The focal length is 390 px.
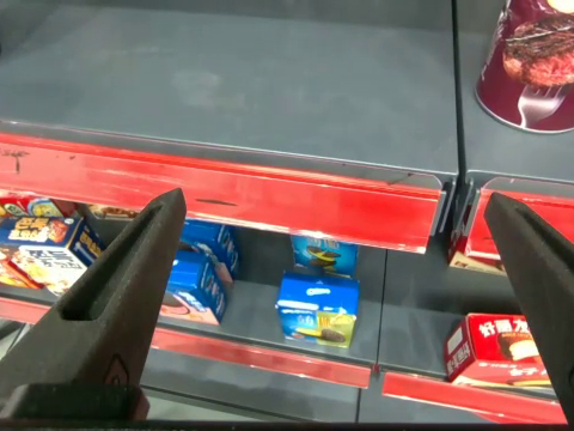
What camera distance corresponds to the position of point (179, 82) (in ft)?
0.88

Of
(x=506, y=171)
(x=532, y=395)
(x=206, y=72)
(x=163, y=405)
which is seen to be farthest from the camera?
(x=163, y=405)

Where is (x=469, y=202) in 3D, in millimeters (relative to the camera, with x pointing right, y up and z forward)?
(98, 7, 203)

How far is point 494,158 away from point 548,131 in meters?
0.04

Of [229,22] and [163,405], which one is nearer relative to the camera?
[229,22]

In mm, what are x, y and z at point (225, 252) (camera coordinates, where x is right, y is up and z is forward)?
(-91, -55, 588)

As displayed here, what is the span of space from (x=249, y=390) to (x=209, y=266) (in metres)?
0.62

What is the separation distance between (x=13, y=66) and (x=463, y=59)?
1.044ft

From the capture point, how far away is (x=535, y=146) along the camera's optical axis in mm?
205

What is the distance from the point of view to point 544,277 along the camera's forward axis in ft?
0.29

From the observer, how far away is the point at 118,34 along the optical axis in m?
0.31

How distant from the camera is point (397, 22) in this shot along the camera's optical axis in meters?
0.28

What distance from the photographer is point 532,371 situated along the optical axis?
436mm

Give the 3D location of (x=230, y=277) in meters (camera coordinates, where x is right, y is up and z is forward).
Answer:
(-0.088, -0.097, 0.618)

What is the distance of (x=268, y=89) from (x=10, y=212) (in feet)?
1.86

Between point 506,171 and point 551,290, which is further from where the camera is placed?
point 506,171

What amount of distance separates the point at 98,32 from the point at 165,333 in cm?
45.3

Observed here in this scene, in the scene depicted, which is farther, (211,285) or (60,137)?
(211,285)

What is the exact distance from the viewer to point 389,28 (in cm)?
28.1

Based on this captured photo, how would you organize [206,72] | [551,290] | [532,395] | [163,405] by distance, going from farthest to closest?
[163,405], [532,395], [206,72], [551,290]

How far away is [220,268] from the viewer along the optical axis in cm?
59.4

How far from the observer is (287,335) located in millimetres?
570

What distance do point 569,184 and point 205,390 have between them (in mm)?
1074
